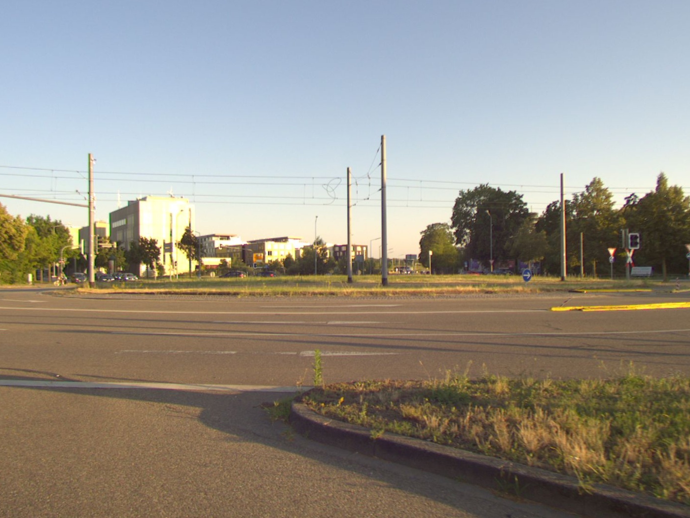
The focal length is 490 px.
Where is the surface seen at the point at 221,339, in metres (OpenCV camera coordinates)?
(-2.43, 1.55, 9.58)

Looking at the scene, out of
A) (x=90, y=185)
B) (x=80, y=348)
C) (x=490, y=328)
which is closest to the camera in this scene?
(x=80, y=348)

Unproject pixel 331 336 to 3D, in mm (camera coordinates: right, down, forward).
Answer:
(-288, 1526, 9985)

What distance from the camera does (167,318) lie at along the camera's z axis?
44.8ft

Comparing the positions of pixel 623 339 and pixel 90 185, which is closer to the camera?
pixel 623 339

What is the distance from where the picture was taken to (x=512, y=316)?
13.3m

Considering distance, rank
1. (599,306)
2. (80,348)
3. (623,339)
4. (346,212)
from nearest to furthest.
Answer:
(80,348) < (623,339) < (599,306) < (346,212)

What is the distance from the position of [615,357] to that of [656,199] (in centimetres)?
6266

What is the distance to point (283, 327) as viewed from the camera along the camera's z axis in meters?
11.5

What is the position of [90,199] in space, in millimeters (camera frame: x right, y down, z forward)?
(-16730, -3792, 32005)

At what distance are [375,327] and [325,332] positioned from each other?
1382mm

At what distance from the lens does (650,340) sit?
9.27 m

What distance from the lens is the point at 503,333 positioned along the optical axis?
10.2 m

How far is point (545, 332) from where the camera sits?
10439 millimetres

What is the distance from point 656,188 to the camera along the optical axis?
61.5m

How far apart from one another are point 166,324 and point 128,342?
8.99ft

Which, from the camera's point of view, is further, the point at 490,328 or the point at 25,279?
the point at 25,279

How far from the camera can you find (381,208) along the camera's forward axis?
29118 mm

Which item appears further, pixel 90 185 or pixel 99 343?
pixel 90 185

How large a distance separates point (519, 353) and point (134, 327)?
877 centimetres

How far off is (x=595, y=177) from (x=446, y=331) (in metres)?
66.7

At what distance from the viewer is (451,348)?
27.9 ft

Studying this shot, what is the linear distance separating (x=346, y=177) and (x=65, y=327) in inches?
1096
